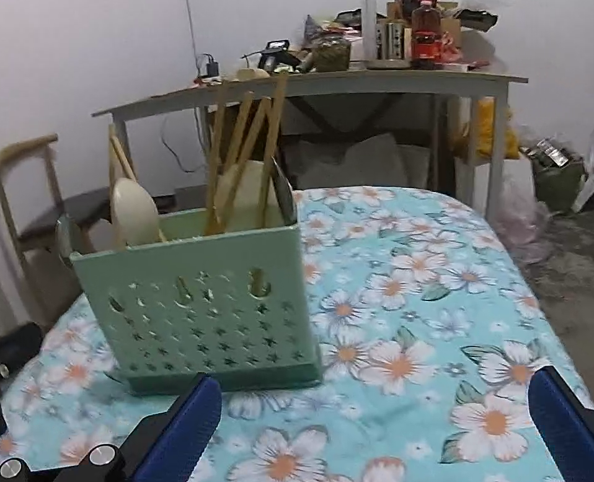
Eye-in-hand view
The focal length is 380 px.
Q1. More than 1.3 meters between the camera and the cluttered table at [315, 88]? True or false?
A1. false

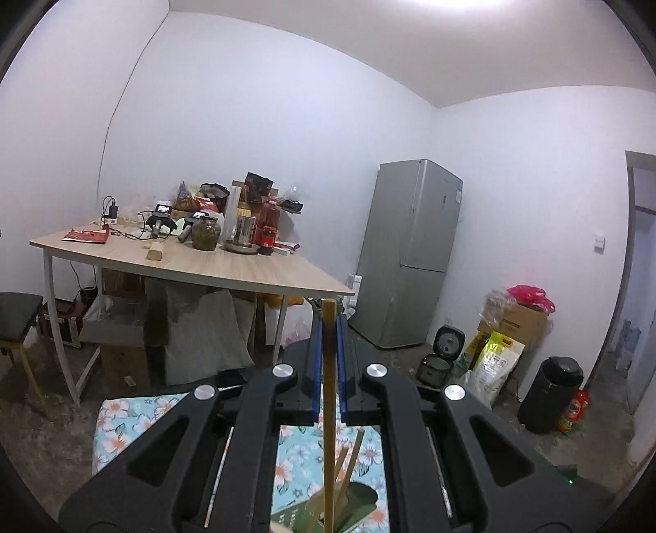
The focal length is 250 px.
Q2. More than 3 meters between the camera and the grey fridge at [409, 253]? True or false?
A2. false

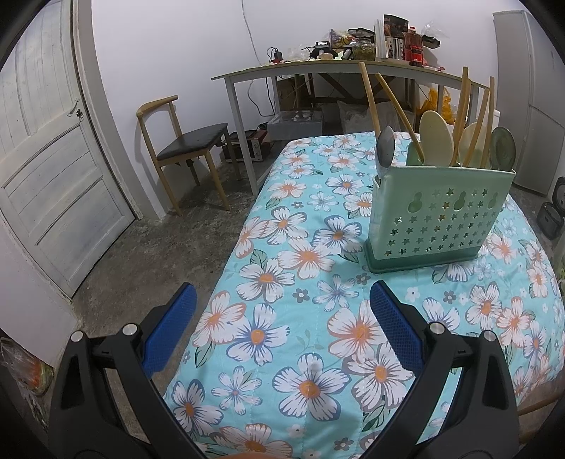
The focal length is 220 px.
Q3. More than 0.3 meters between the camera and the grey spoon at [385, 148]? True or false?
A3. false

